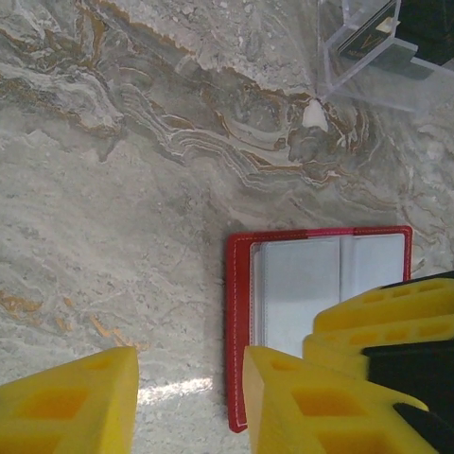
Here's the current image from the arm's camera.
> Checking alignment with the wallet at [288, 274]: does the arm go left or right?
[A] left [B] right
B
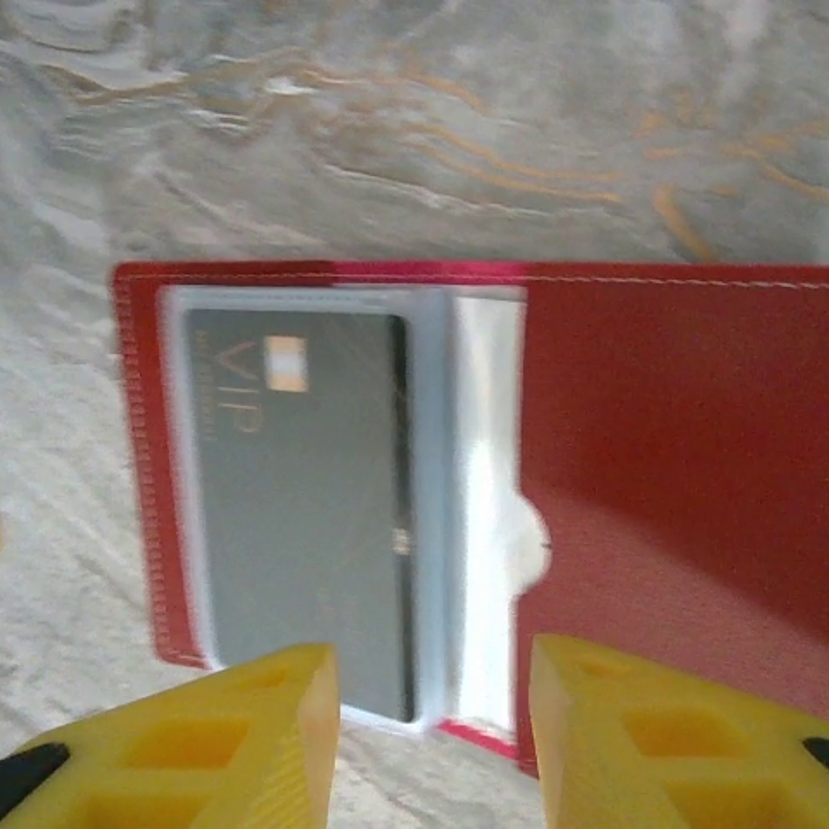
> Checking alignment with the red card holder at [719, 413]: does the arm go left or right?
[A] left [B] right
B
